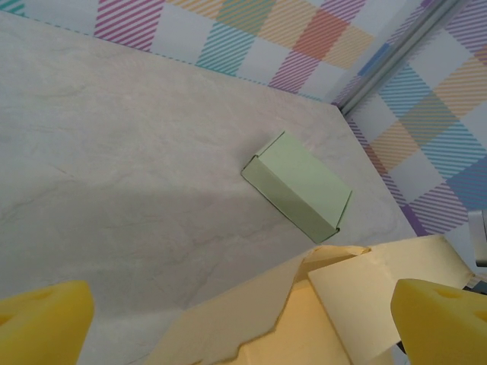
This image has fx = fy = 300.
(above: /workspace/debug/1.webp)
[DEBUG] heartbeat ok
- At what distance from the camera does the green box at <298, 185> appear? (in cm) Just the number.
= 40.9
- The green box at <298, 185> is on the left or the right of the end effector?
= right
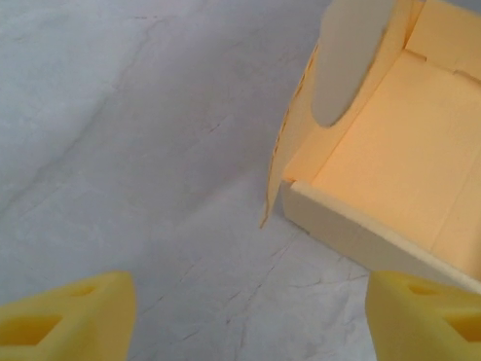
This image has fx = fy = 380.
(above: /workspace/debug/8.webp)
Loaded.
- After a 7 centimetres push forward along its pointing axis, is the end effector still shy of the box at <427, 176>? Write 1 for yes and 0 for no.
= 1
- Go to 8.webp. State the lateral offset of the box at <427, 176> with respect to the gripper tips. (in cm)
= right by 10.2
